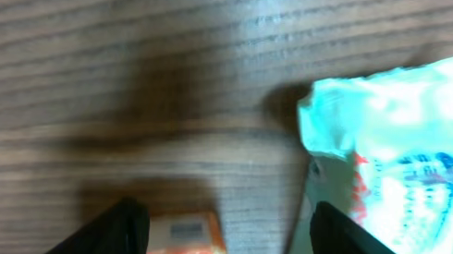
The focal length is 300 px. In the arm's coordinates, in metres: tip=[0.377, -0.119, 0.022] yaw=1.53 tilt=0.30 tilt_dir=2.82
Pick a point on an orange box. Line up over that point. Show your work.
Orange box: pixel (184, 242)
Spot straight below the gripper: (218, 180)
Offset right in the picture: about -0.013 m
Offset up in the picture: about -0.016 m
Picture right, in the arm's axes = (cos(yaw), sin(yaw)) = (cos(1.53), sin(1.53)) = (0.041, 0.999)
Picture up, in the arm's axes = (-sin(yaw), cos(yaw)) = (-0.999, 0.041)
Move = offset right * picture right + offset up * picture up = -0.013 * (0.041, 0.999) + (-0.016) * (-0.999, 0.041) = (0.015, -0.014) m
New position = tip + move = (0.377, -0.119) + (0.015, -0.014) = (0.392, -0.133) m
Distance to move = sqrt(0.015^2 + (-0.014)^2) = 0.021 m
Lined up before the move (within 0.02 m)? 0.021 >= 0.02, so no
